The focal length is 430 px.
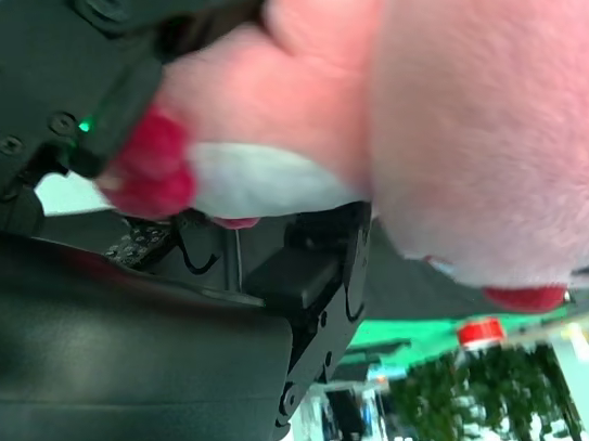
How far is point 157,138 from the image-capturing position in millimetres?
76

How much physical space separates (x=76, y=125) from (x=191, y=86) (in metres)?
0.02

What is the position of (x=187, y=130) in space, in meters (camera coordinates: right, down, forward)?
(-0.020, -0.017, 0.080)

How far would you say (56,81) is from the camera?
2.40 inches

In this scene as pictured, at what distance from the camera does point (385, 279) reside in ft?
2.97

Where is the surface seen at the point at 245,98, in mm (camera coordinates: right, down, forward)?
(-9, -23, 80)

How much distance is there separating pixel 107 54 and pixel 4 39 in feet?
0.04

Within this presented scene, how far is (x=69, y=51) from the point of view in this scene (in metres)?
0.06

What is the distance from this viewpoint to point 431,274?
94.4 centimetres

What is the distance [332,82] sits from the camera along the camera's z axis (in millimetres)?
86

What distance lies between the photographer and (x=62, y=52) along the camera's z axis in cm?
6.2

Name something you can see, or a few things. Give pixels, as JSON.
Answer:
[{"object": "doll", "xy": [473, 114]}]

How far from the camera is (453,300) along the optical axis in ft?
3.06
